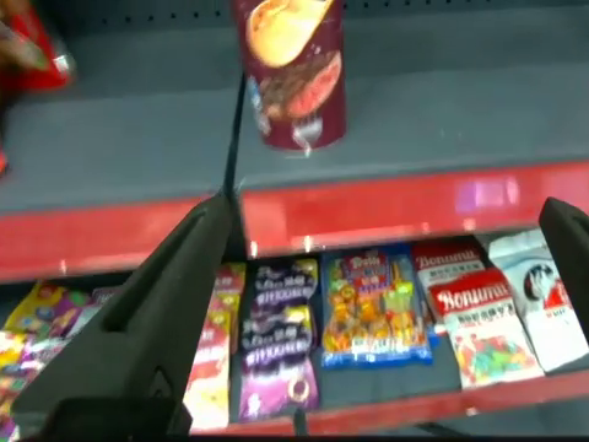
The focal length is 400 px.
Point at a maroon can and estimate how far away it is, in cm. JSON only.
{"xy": [288, 28], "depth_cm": 22.9}
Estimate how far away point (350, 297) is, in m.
0.643
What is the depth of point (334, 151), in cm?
28.7
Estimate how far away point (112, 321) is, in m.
0.079
